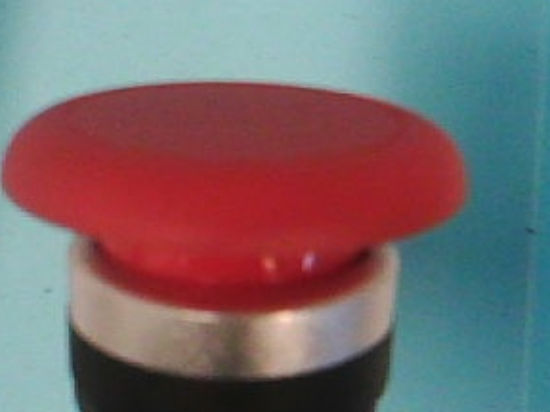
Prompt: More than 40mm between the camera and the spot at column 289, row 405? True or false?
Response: true

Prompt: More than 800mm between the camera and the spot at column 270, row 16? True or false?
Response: false

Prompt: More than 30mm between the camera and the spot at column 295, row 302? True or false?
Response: true

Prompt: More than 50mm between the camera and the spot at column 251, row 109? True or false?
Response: true

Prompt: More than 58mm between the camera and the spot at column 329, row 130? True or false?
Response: true

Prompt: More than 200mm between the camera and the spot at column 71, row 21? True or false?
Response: true

